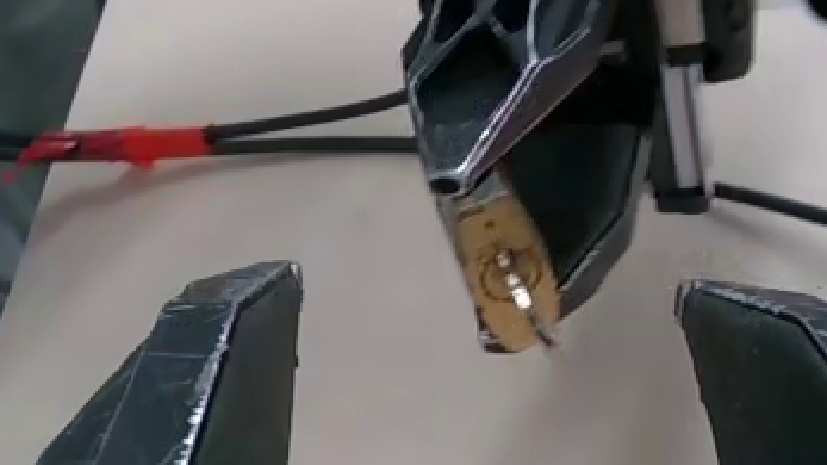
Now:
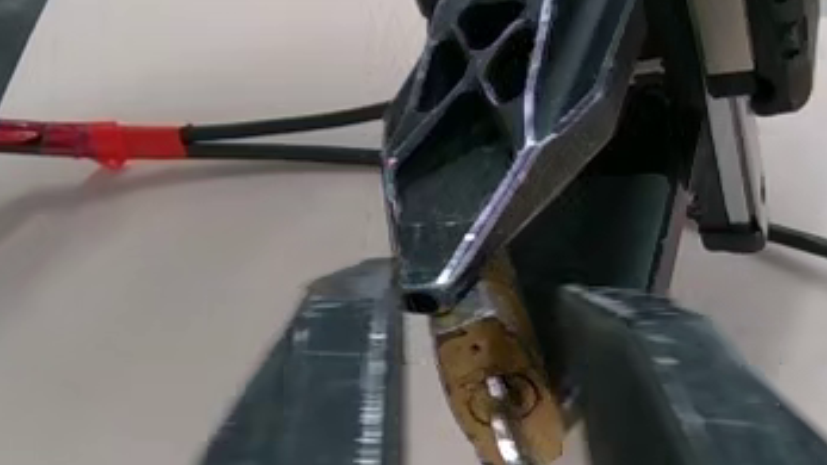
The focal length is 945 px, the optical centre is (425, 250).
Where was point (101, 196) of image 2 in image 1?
[133, 194]
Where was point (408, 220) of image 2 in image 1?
moved
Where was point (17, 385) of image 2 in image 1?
[69, 370]
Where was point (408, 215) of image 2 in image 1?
moved
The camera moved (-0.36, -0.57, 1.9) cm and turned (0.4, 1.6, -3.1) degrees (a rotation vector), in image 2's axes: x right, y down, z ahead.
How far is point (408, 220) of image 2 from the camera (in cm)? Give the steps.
Same point in image 1: it moved, so can't triangulate
Estimated depth ≈ 9.9 cm
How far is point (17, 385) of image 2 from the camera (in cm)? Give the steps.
Same point in image 1: (69, 370)
Lens distortion: small
Corrected for the turn = (69, 370) rotated by (-0.4, -1.6, 3.1) degrees = (32, 358)
Shift in y = 358 − 385 = -27 px
Pixels from centre = 358 − 250 = 108 px
Depth = (focal length × move down − pixels from centre × move ahead) / shift = (945 × (-0.57) − 108 × 1.9) / (-27) = (-538.65 − 205.2) / (-27) = -743.85 / (-27) = 27.6 cm
